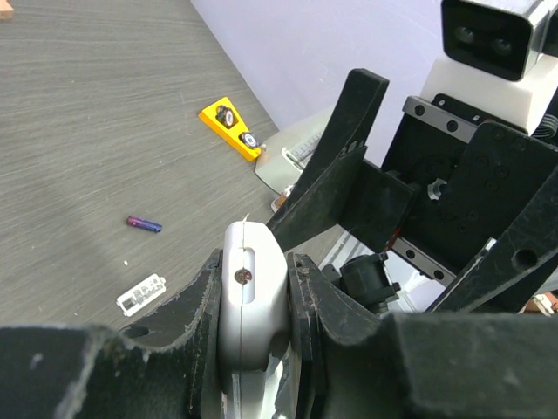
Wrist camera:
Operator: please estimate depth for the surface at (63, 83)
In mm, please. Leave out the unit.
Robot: 484
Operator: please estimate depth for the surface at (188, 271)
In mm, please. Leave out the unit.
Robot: 489
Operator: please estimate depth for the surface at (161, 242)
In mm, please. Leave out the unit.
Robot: 480
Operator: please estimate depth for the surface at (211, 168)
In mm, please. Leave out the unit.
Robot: 621
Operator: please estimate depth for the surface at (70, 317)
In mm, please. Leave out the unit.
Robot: 360
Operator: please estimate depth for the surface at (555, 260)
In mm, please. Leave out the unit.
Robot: 162
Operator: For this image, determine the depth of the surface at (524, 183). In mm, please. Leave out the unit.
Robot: 173
